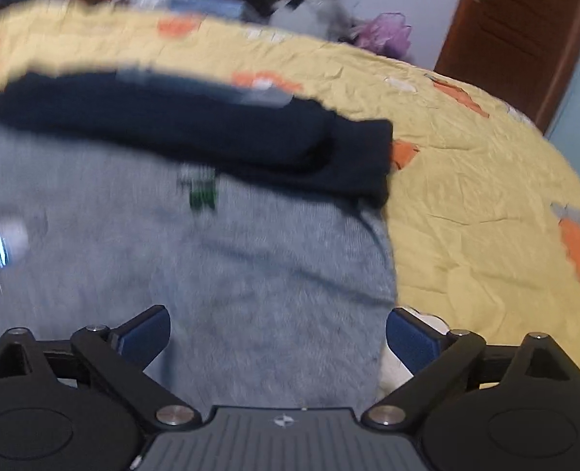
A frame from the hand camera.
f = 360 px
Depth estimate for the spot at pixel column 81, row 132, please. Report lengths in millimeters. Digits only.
264
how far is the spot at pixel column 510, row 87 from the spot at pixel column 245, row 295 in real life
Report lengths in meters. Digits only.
2.623
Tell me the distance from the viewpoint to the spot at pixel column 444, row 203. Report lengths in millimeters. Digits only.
312
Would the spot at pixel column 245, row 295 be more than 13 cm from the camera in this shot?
yes
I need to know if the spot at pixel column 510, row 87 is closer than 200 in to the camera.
yes
